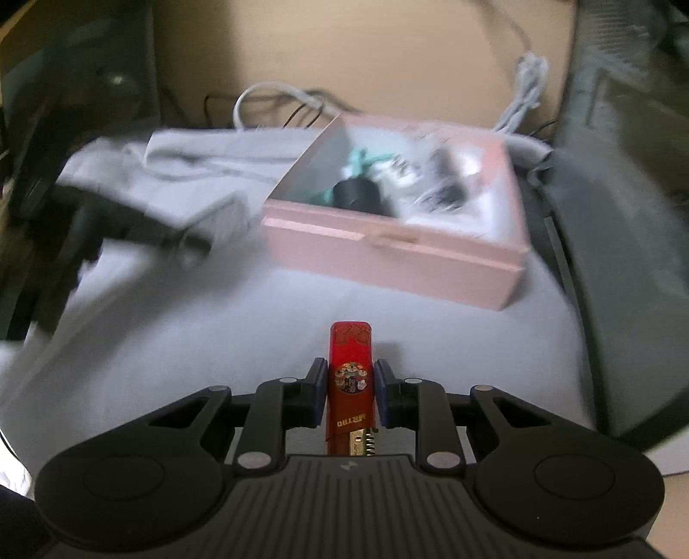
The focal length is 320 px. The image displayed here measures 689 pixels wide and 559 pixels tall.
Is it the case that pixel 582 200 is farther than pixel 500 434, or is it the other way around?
pixel 582 200

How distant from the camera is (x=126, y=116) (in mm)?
360

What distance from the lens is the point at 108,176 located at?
37.2cm

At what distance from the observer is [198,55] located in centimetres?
40.6

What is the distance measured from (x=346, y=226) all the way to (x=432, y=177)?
0.342 ft

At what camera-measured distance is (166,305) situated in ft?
0.815

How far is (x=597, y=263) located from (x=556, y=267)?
66 millimetres

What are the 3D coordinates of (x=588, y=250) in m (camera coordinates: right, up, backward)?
(0.203, 0.032, -0.218)

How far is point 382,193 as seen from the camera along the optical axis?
28.6 cm

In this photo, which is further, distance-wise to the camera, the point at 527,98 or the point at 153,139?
the point at 153,139

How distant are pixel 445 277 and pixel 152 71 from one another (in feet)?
1.494

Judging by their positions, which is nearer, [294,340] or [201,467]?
[201,467]

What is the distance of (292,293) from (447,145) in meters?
0.246

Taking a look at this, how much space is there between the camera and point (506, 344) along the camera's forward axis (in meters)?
0.220

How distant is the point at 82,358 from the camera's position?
8.22 inches

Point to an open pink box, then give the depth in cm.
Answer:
(396, 254), 22.9 cm

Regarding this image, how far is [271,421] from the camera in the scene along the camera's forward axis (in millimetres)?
70

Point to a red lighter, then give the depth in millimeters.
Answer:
(350,387), 129 millimeters

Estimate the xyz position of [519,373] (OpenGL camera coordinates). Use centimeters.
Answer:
(12.1, -6.1, -20.3)
